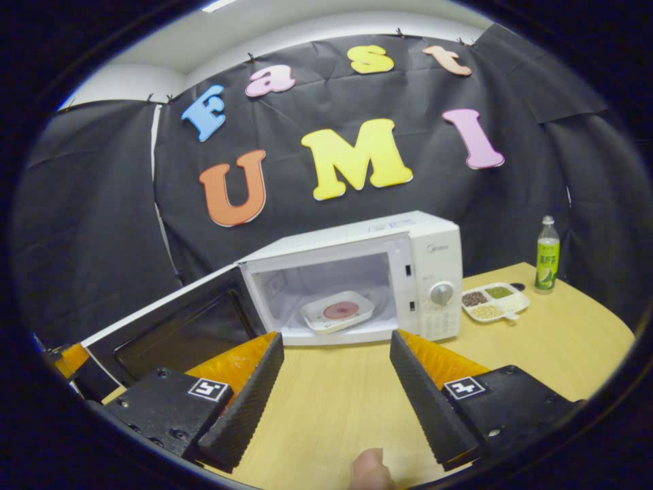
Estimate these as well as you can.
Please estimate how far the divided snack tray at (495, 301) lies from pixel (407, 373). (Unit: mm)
About 514 millimetres.
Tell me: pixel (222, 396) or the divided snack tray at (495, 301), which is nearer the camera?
Pixel (222, 396), by the look of it.
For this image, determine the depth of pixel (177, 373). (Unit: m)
The camera is 0.06 metres from pixel (177, 373).
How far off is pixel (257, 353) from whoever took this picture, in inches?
Somewhere near 4 inches.
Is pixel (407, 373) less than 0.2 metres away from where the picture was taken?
yes
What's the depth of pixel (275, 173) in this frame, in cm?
About 76 centimetres from the camera.
